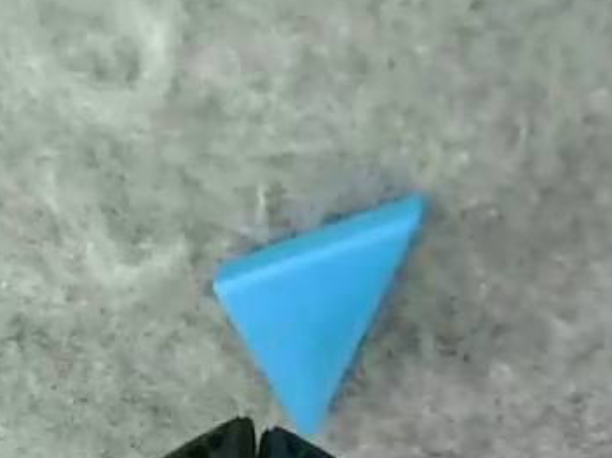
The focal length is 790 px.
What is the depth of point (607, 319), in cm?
12.8
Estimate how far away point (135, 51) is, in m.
0.117
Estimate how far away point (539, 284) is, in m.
0.127
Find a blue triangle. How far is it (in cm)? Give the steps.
Position in the image: (323, 296)
Edges: (242, 255), (371, 319)
Span in the image = sqrt((371 - 242)^2 + (319 - 255)^2) = 144 px
Physical span ≈ 2.3 cm
Distance from the camera = focal length * physical span / span in the image = 790 * 2.3 / 144 = 12.6 cm
